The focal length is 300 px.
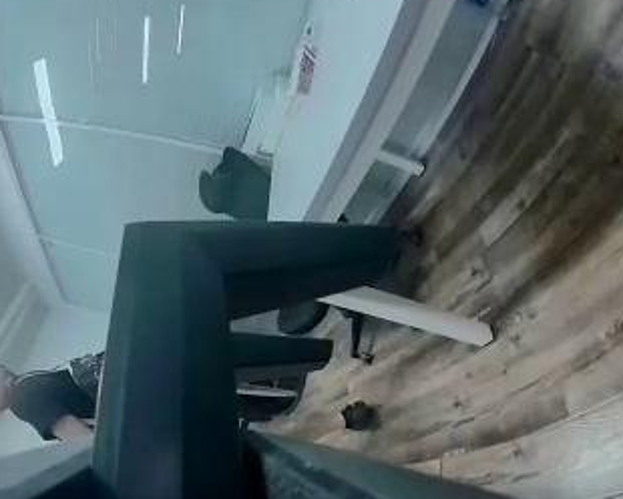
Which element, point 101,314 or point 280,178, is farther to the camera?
point 101,314

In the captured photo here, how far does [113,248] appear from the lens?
1.997 meters

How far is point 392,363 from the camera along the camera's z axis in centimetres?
138.2

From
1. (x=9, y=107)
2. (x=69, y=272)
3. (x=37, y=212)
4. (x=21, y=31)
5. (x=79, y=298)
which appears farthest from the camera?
(x=79, y=298)

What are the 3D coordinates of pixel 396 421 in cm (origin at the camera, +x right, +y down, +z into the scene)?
(39.2, 68.0, 120.3)

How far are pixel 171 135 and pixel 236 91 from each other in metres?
0.414

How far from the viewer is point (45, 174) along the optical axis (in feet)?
4.808

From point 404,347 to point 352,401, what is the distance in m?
0.436

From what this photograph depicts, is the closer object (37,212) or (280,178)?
(280,178)

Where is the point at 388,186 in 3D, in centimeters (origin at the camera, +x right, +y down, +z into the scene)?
(42.1, -33.7, 174.1)

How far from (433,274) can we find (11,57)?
2310 millimetres

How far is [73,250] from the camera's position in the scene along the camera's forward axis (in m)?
1.985

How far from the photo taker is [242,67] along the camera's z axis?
1262 mm

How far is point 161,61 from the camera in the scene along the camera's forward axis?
1182 mm

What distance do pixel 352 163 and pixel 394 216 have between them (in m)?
1.279

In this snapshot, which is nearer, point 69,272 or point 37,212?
point 37,212

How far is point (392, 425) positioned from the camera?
1211 millimetres

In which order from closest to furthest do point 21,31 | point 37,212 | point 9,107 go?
point 21,31 < point 9,107 < point 37,212

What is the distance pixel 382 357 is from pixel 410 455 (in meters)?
0.481

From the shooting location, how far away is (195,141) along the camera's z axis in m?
1.488

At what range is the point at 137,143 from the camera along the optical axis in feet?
4.745

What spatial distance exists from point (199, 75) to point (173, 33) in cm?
22.1

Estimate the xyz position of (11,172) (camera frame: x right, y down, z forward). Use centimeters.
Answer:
(-193.0, -62.4, 136.2)
